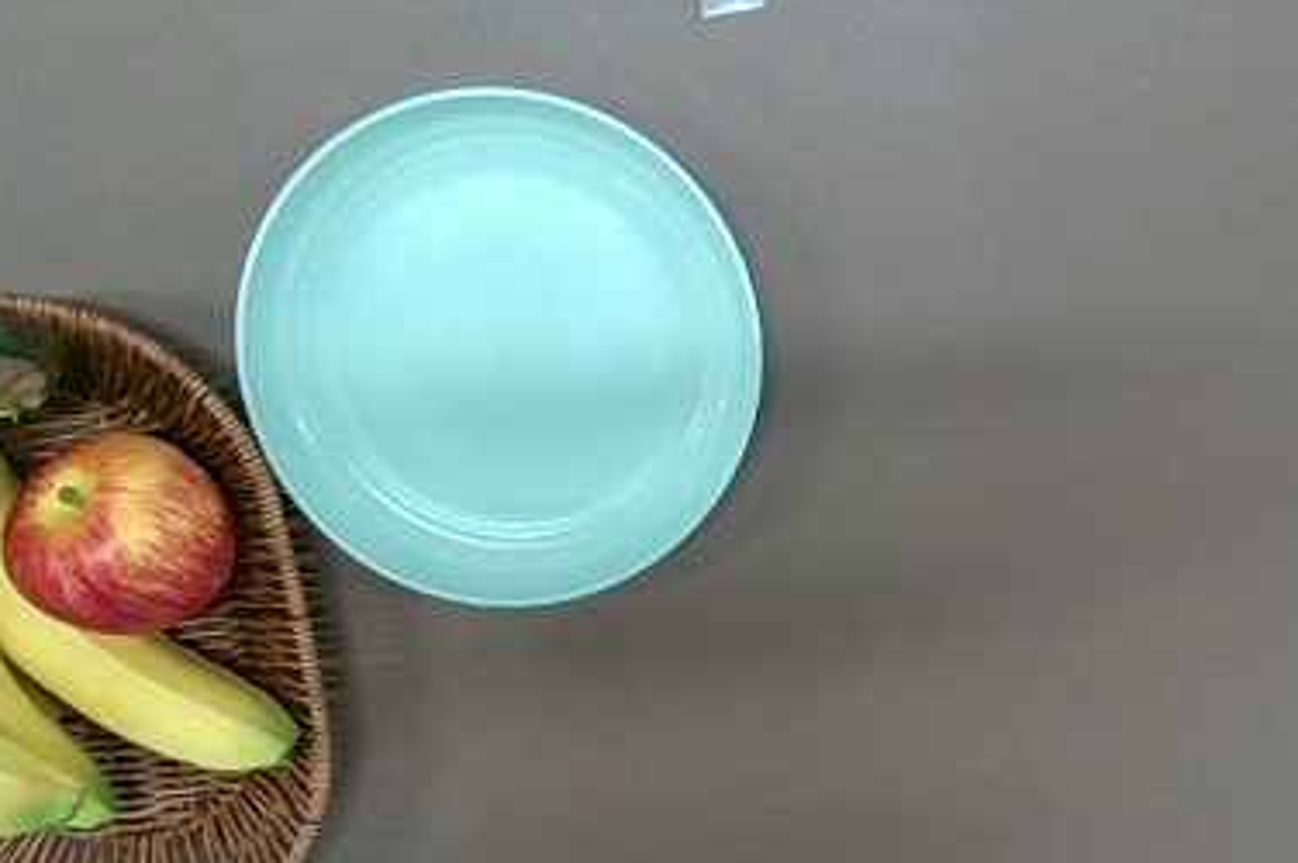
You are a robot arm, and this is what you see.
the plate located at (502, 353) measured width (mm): 198
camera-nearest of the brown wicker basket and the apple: apple
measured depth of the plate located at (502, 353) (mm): 525
